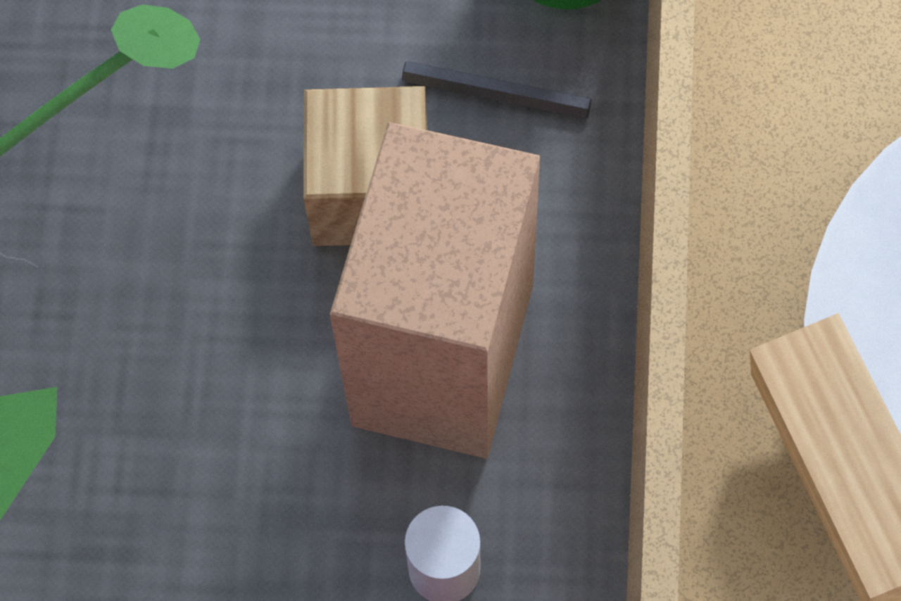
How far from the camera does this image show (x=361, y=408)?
0.646 m

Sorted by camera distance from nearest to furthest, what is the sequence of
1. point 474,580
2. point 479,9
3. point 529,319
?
1. point 474,580
2. point 529,319
3. point 479,9

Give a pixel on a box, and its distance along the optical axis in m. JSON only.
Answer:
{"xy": [437, 288], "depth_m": 0.577}

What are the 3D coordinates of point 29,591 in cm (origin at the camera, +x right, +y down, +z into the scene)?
(-13.4, 9.2, 64.7)

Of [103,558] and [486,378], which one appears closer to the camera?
[486,378]

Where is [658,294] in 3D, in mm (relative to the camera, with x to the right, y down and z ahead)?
(61, -2, 601)

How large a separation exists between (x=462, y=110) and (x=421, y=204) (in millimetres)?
130

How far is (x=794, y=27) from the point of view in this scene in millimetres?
716

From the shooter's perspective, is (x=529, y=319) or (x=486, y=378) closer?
(x=486, y=378)

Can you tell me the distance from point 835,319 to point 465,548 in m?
0.133

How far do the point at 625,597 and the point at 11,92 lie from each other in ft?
0.909

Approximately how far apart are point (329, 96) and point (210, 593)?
16.5cm

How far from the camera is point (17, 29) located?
0.725 metres

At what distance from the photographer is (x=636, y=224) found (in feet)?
2.270

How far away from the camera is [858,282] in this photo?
2.169ft

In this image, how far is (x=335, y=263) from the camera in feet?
2.258

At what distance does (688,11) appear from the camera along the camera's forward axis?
63.7cm

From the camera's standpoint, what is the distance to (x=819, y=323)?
625 mm
